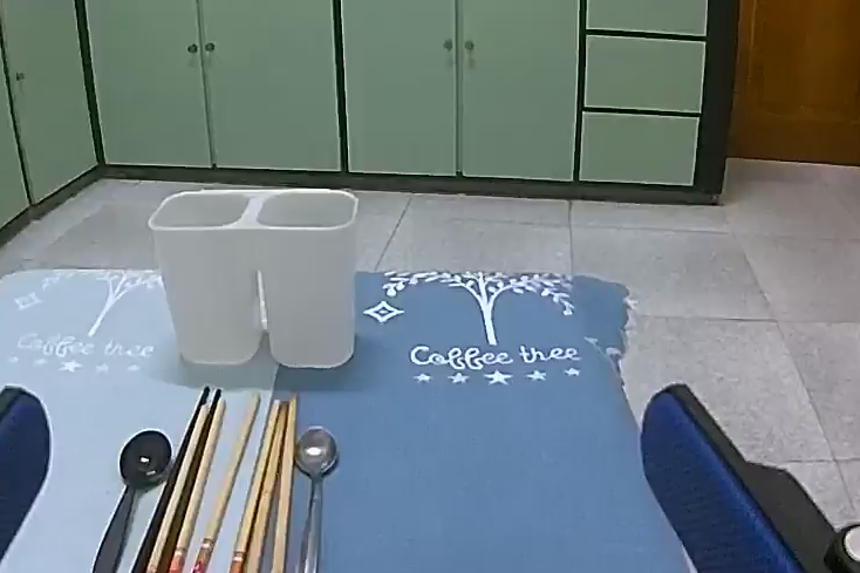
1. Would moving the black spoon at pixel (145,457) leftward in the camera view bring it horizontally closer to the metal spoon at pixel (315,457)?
no
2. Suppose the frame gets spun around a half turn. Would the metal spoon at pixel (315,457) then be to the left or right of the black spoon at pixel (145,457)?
left
